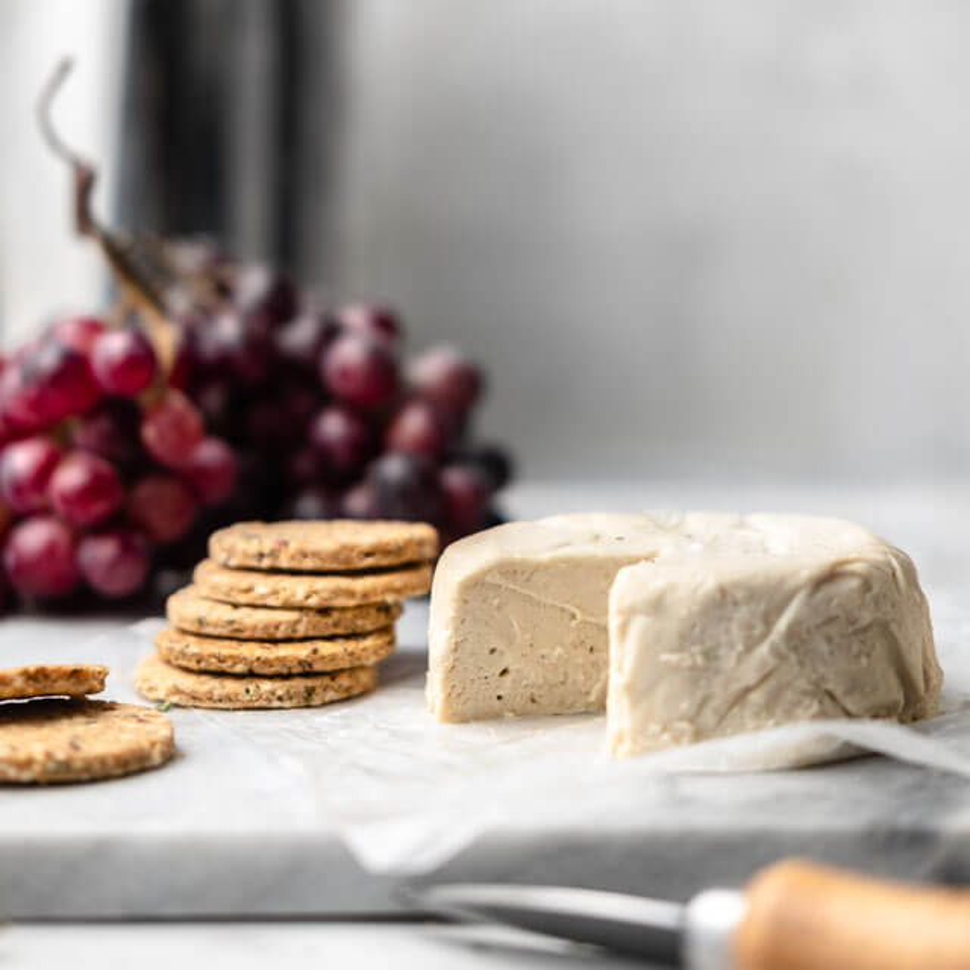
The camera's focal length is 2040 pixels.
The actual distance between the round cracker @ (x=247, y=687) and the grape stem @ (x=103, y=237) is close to 13.7 centimetres.
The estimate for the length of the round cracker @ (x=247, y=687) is 4.9 centimetres.
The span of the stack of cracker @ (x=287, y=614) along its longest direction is 7.0 centimetres.
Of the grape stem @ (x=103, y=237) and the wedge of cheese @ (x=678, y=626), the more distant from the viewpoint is the grape stem.
